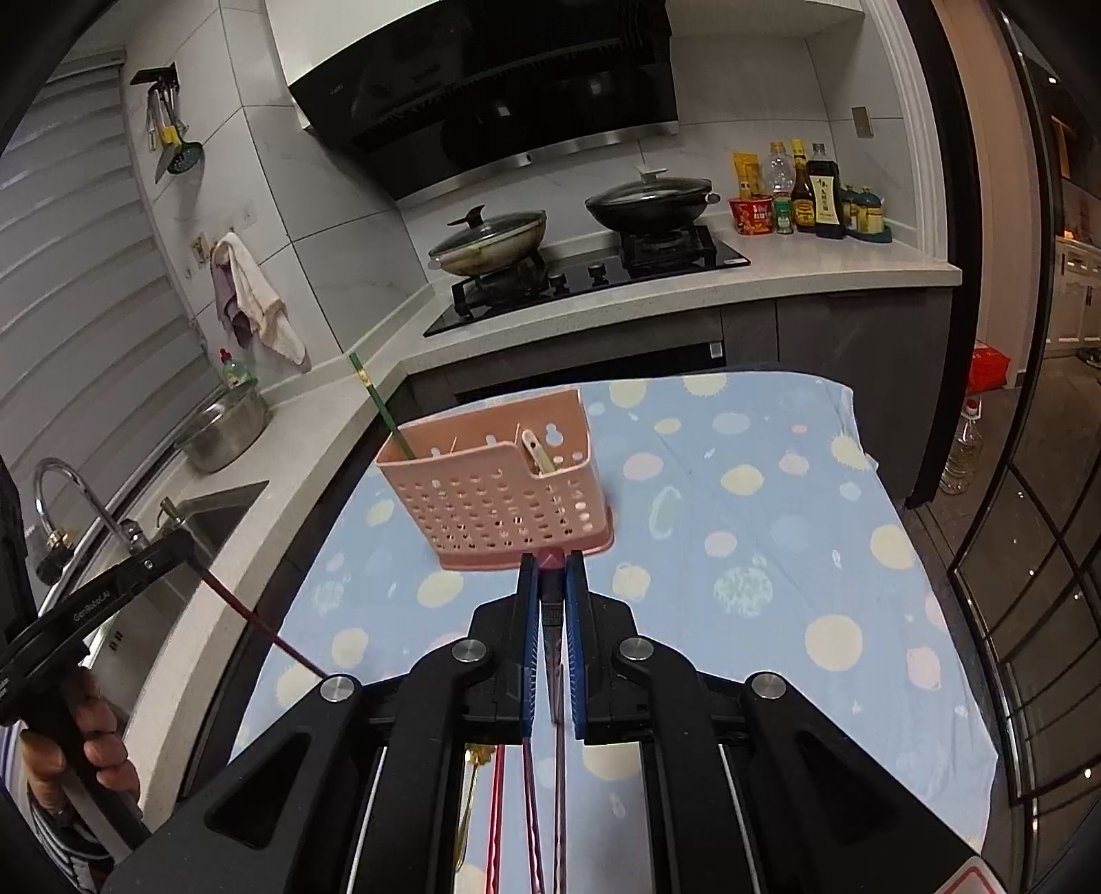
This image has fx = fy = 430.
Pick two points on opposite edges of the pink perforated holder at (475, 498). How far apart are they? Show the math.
Real span: about 15.7 cm
Edges: (477, 410), (511, 567)
Span in pixels = sqrt((511 - 477)^2 + (567 - 410)^2) = 161 px
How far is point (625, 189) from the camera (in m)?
0.880
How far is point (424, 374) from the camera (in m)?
0.903
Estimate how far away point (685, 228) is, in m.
0.913
